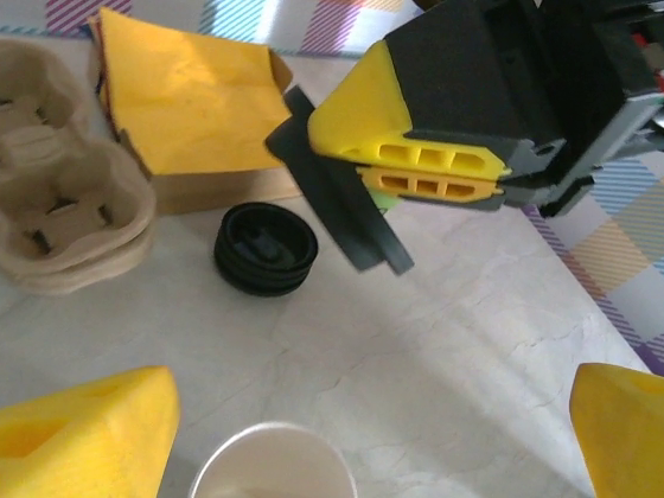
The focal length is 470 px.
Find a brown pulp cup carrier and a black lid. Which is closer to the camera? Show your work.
Brown pulp cup carrier: at (74, 196), depth ~ 36.3 cm
Black lid: at (266, 246), depth ~ 43.1 cm
Compare the depths: 36.3 < 43.1
Answer: brown pulp cup carrier
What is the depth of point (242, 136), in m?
0.498
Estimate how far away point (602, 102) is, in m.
0.125
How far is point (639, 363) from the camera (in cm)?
64.0
